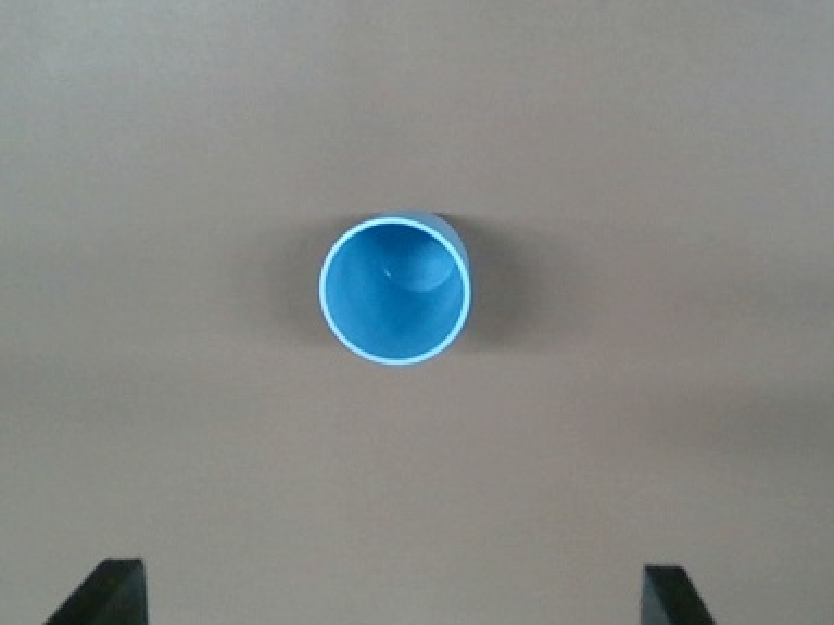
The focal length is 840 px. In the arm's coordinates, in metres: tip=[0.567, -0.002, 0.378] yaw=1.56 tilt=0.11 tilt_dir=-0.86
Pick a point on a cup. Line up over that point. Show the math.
Cup: pixel (396, 276)
Spot straight below the gripper: (485, 259)
Offset right in the image: about -0.056 m
Offset up in the image: about -0.011 m
Image right, in the arm's axes = (cos(yaw), sin(yaw)) = (cos(1.56), sin(1.56)) = (0.011, 1.000)
Image up, in the arm's axes = (-sin(yaw), cos(yaw)) = (-1.000, 0.011)
Move = offset right * image right + offset up * image up = -0.056 * (0.011, 1.000) + (-0.011) * (-1.000, 0.011) = (0.010, -0.056) m
New position = tip + move = (0.567, -0.002) + (0.010, -0.056) = (0.577, -0.058) m
Length of the move = sqrt(0.010^2 + (-0.056)^2) = 0.057 m
Lined up to begin with (within 0.02 m)? 0.057 >= 0.02, so no
